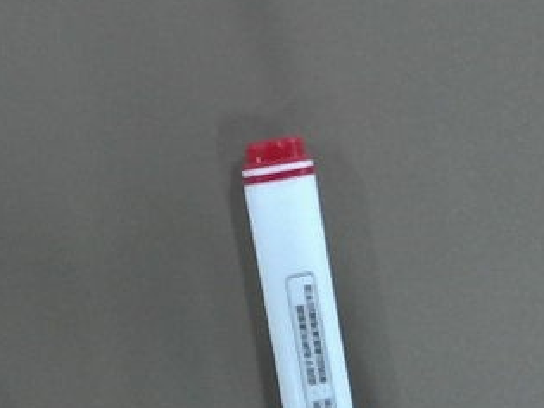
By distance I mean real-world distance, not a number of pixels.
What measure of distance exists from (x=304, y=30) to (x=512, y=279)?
2.95 inches

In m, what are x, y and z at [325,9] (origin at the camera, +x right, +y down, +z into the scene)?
(0.012, -0.044, 0.182)

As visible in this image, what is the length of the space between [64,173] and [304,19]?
65 mm

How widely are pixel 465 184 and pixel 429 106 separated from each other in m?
0.020

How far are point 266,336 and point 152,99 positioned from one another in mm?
60

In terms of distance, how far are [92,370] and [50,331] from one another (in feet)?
0.043

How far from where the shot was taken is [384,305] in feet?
0.609

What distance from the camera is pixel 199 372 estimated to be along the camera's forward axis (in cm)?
18.4

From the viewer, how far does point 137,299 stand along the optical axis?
18.3 centimetres

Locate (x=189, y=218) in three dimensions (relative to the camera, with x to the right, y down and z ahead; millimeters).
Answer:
(-19, 3, 182)

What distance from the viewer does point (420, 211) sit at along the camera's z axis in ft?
0.608

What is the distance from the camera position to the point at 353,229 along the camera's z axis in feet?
0.606

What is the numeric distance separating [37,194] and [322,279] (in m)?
0.067

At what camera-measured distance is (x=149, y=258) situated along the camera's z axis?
18.2 cm

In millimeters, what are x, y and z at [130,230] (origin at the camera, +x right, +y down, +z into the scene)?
(-32, 6, 182)

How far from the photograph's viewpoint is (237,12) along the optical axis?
0.181 meters

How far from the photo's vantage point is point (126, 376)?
0.183 m

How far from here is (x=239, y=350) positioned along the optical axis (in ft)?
0.604
